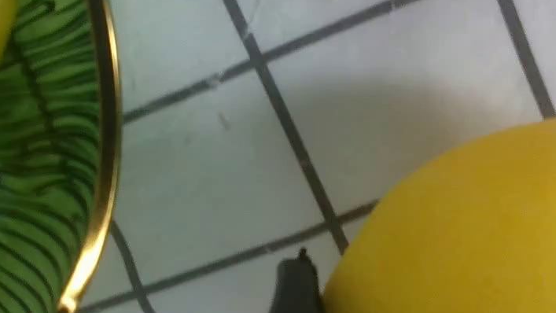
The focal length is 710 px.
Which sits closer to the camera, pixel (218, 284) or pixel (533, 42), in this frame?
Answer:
pixel (533, 42)
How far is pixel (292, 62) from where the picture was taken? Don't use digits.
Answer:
fifteen centimetres
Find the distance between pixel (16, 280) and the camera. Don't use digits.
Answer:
sixteen centimetres
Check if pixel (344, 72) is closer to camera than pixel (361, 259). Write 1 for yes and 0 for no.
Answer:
0
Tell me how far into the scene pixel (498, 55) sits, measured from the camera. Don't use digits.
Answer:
fourteen centimetres
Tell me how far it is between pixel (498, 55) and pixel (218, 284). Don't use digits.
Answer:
eight centimetres
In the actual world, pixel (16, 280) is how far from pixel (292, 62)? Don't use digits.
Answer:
eight centimetres
